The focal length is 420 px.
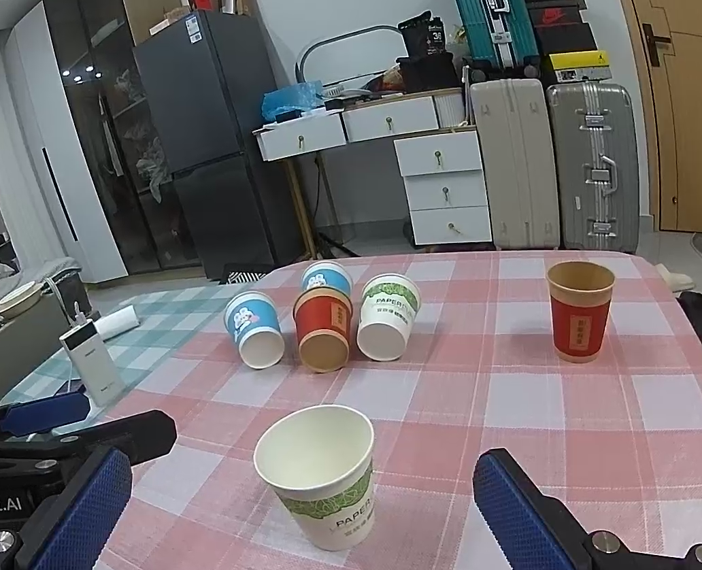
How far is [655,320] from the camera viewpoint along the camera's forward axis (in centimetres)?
41.2

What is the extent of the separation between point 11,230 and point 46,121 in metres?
0.882

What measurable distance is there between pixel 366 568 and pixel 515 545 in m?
0.197

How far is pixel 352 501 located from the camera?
0.226 metres

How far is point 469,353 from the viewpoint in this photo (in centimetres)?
44.3

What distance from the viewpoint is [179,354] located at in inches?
22.71

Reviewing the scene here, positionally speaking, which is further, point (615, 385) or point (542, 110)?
point (542, 110)

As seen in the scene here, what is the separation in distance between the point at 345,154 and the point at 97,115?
5.455ft

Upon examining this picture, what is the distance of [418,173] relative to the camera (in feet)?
5.698

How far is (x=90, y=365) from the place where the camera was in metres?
0.631

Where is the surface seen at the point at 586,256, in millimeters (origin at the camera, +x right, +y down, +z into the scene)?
(388, -57, 608)

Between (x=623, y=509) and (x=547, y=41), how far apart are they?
5.855 ft

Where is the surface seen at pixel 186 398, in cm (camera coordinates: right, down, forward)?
(-19.9, 13.6, 46.6)

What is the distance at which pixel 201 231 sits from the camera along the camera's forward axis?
223.9 centimetres

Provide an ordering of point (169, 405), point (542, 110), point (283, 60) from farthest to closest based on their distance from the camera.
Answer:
1. point (283, 60)
2. point (542, 110)
3. point (169, 405)

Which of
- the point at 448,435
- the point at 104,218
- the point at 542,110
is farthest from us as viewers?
the point at 104,218

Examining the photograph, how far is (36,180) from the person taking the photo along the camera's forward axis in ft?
8.452

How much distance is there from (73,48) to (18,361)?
237.7 centimetres

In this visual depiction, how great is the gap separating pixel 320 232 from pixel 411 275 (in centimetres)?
181.7

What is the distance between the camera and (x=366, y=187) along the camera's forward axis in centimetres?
237.4

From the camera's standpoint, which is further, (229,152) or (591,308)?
(229,152)

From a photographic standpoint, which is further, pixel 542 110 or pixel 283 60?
pixel 283 60

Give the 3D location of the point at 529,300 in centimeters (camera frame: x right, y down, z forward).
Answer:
(23.8, 1.5, 52.1)
